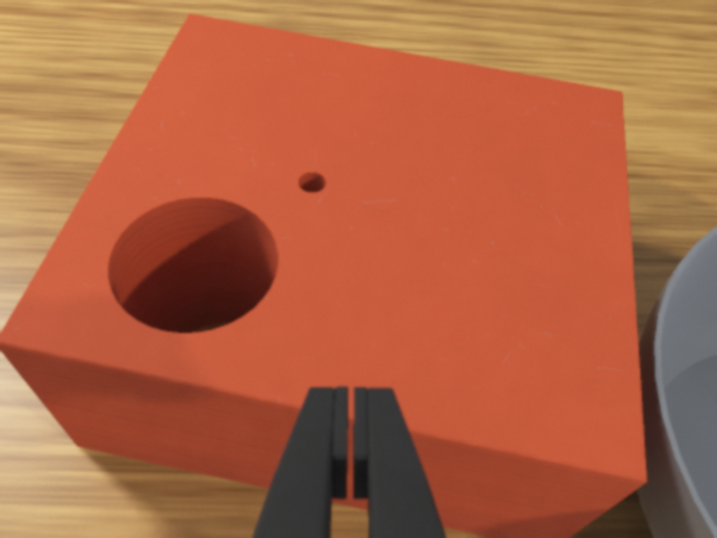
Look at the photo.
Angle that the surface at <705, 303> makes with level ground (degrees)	66 degrees
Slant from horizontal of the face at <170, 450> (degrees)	90 degrees
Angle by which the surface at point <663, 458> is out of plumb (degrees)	3 degrees
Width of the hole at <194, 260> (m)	0.05 metres
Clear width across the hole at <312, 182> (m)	0.01 metres
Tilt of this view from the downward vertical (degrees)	35 degrees
